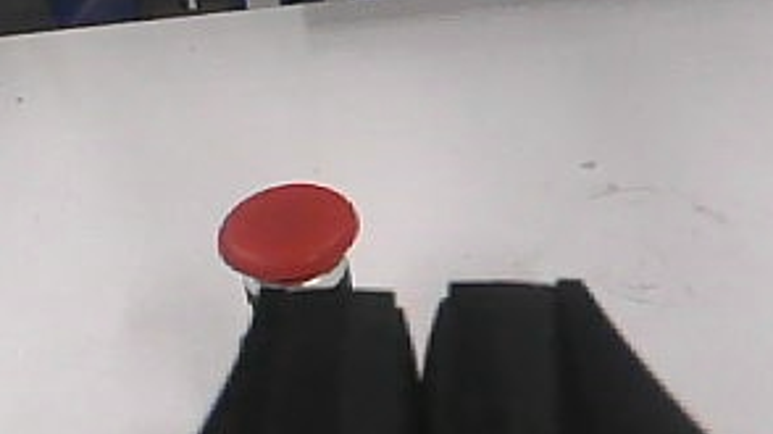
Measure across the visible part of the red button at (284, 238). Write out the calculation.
Real size ≈ 4.0 cm
Endpoints: (216, 248), (362, 228)
Size in pixels = √((362 - 216)² + (248 - 228)²) = 147 px
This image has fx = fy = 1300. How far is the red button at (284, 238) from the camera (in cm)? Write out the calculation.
Depth = focal length × real size / size in pixels = 1300 × 4.0 / 147 = 35.4 cm
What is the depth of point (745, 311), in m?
0.40
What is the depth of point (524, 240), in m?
0.44
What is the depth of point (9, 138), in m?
0.54
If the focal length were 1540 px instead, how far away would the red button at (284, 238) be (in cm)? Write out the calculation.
Depth = focal length × real size / size in pixels = 1540 × 4.0 / 147 = 41.9 cm
